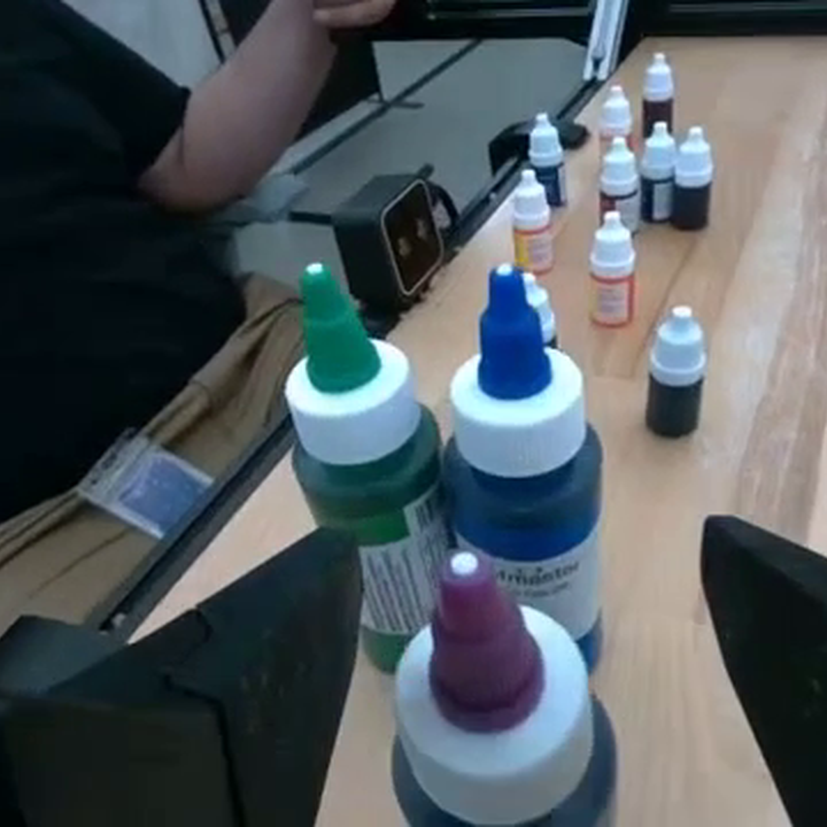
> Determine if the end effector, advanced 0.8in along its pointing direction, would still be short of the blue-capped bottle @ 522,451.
Yes
